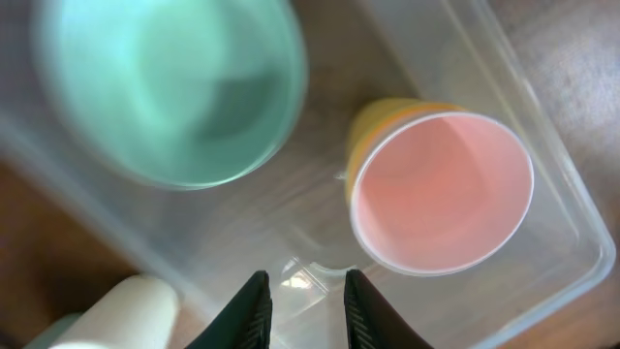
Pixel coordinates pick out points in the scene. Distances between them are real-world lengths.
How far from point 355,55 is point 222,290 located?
228 mm

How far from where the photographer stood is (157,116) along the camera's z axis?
7.80 inches

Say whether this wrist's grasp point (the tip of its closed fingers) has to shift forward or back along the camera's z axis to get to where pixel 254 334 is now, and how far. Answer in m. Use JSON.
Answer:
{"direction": "back", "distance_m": 0.024}

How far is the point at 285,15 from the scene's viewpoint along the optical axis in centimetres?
20.9

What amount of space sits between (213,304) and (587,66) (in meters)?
0.356

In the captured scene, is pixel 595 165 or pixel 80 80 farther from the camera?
pixel 595 165

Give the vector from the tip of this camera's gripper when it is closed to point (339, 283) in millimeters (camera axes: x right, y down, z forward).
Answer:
(26, 63, 188)

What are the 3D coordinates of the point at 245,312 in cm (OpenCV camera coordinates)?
(-1.4, 2.9, 6.7)

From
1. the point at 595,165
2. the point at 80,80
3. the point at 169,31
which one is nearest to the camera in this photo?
the point at 80,80

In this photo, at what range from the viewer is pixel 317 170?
0.812 ft

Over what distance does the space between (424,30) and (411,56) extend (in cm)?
1.9

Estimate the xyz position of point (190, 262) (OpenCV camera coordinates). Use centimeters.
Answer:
(-10.7, 7.6, 27.5)

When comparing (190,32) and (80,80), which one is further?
(190,32)

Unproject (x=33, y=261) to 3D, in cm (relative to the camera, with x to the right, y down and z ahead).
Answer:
(-24.6, 7.6, 27.5)

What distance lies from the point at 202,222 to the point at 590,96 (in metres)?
0.314

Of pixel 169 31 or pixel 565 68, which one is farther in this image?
pixel 565 68

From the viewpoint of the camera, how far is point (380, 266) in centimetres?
27.7

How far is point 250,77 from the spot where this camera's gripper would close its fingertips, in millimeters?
150

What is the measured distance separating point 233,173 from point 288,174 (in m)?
0.079

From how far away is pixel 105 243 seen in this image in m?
0.269

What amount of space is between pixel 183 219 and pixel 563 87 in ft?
1.017

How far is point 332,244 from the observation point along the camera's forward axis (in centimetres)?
27.0

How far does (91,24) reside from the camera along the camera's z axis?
0.160m

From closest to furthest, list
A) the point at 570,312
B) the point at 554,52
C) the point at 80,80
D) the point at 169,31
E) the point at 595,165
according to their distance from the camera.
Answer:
the point at 80,80, the point at 169,31, the point at 554,52, the point at 595,165, the point at 570,312

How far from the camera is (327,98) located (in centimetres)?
22.9

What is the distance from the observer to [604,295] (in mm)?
288

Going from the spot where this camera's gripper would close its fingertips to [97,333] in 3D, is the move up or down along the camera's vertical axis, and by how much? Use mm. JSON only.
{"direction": "down", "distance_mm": 69}
